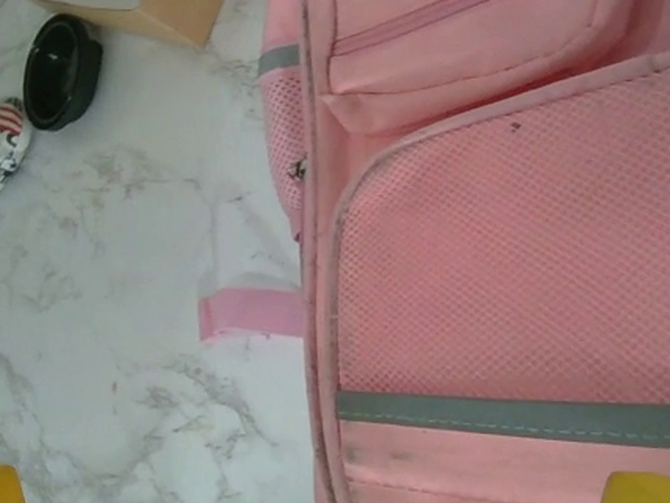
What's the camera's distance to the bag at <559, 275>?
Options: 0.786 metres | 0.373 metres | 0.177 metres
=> 0.177 metres
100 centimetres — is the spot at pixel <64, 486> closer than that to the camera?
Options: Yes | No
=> Yes
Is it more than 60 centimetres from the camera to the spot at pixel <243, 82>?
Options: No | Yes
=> No
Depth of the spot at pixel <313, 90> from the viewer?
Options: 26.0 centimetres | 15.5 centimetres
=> 26.0 centimetres
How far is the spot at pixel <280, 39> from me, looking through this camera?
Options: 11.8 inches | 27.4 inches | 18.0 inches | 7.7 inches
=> 11.8 inches
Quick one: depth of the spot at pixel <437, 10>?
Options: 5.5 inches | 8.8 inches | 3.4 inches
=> 8.8 inches
